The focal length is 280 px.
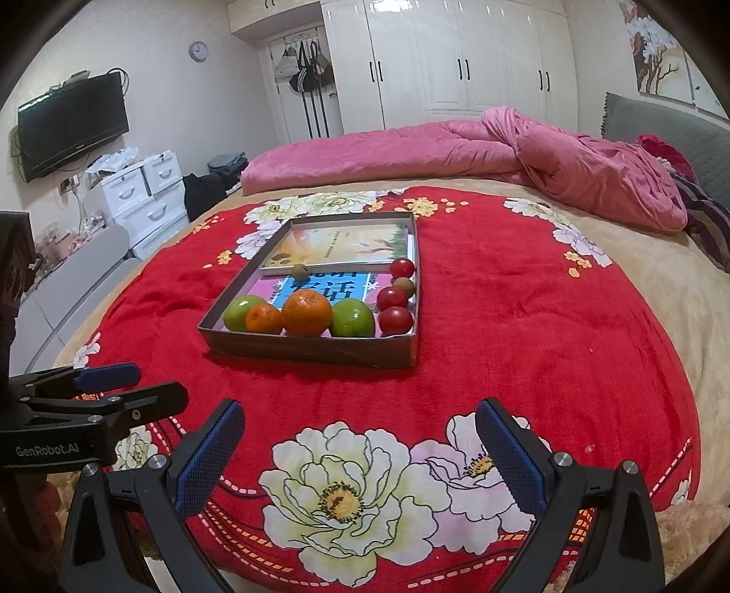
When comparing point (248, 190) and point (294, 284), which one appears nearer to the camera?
point (294, 284)

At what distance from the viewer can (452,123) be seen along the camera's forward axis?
39.70 inches

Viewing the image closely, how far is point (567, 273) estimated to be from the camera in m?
0.294

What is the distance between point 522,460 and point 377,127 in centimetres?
285.4

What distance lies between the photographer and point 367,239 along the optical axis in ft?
1.388

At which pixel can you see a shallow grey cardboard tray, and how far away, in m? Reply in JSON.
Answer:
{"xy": [315, 350], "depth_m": 0.246}

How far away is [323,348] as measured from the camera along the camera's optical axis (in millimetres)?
241

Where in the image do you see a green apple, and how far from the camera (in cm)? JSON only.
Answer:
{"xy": [241, 313], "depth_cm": 26.7}

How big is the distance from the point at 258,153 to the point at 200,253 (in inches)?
111.39

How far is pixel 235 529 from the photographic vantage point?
0.152 m

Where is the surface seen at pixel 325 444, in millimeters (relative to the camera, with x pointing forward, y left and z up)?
(196, 27, -95)

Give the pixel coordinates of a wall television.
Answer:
[73, 126]

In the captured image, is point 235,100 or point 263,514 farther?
point 235,100

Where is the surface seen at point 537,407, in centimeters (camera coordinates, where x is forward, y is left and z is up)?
(18.1, -13.7, -6.9)

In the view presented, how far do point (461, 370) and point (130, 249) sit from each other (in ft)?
5.085

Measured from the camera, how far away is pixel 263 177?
2.680 feet

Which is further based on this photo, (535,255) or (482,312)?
(535,255)

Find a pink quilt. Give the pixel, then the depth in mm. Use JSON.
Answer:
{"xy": [456, 155], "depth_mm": 681}

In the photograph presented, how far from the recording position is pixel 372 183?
0.738m

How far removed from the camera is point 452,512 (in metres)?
0.142

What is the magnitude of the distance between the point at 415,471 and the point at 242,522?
13.7 cm
